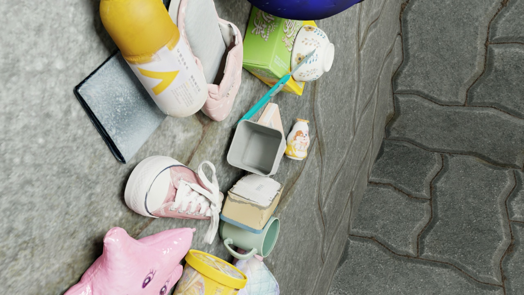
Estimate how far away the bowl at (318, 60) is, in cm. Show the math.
Edge pixels: (310, 25), (310, 81)
Physical size across the view ≈ 11.3 cm
Apparent size = 81 - 25 = 56 px
Focal length ≈ 380 px
Distance from the camera = focal length * physical size / apparent size = 380 * 11.3 / 56 = 76.7 cm
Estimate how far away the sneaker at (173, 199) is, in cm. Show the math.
Edge pixels: (131, 172), (220, 210)
Physical size across the view ≈ 14.9 cm
Apparent size = sqrt((220 - 131)^2 + (210 - 172)^2) = 97 px
Distance from the camera = focal length * physical size / apparent size = 380 * 14.9 / 97 = 58.4 cm
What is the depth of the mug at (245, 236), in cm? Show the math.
Edge pixels: (218, 232), (279, 232)
Physical size across the view ≈ 12.5 cm
Apparent size = 279 - 218 = 61 px
Distance from the camera = focal length * physical size / apparent size = 380 * 12.5 / 61 = 77.9 cm
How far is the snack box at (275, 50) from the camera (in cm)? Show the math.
Edge pixels: (300, 20), (283, 91)
Physical size across the view ≈ 14.8 cm
Apparent size = sqrt((300 - 283)^2 + (91 - 20)^2) = 73 px
Distance from the camera = focal length * physical size / apparent size = 380 * 14.8 / 73 = 77.0 cm
